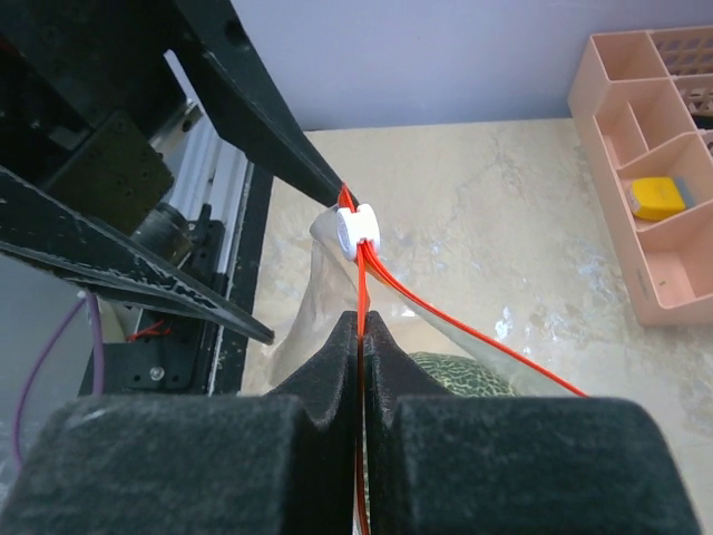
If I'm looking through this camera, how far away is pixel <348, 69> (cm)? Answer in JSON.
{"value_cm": 55.5}
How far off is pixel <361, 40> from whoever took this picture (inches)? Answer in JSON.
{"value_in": 20.5}
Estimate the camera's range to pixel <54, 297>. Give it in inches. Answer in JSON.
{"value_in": 19.3}
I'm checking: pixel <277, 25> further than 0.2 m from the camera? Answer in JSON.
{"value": true}
